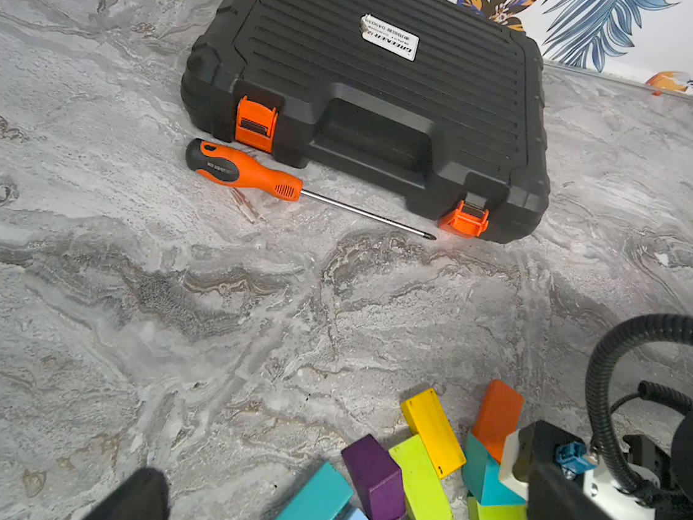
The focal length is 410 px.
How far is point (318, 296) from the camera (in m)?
0.38
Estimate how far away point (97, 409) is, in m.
0.30
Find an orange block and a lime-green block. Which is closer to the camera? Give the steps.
Orange block: pixel (500, 412), depth ≈ 35.8 cm
Lime-green block: pixel (429, 512), depth ≈ 31.2 cm
Compare the depths: 31.2 < 35.8
Closer to the camera: lime-green block
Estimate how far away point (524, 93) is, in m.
0.47
